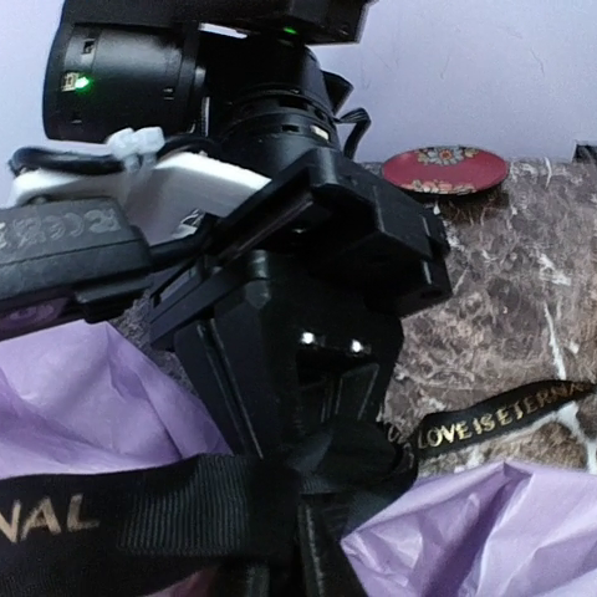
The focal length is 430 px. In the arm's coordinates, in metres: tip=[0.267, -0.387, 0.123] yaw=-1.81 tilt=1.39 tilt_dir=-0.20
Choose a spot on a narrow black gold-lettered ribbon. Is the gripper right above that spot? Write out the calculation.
Narrow black gold-lettered ribbon: pixel (509, 408)
Where the gripper would land: below the picture
Error right in the picture ≈ 0.111 m
Error up in the picture ≈ 0.098 m
Picture right, in the arm's axes = (cos(yaw), sin(yaw)) = (cos(-1.81), sin(-1.81)) = (-0.237, -0.972)
Picture up, in the arm's axes = (-sin(yaw), cos(yaw)) = (0.972, -0.237)
Move = error right × picture right + error up × picture up = 0.111 × (-0.237, -0.972) + 0.098 × (0.972, -0.237) = (0.069, -0.131) m
Target = tip + move = (0.267, -0.387) + (0.069, -0.131) = (0.336, -0.518) m
Distance to move = √(0.069² + (-0.131)²) = 0.148 m
Lined up (within 0.02 m)? 0.148 ≥ 0.02, so no
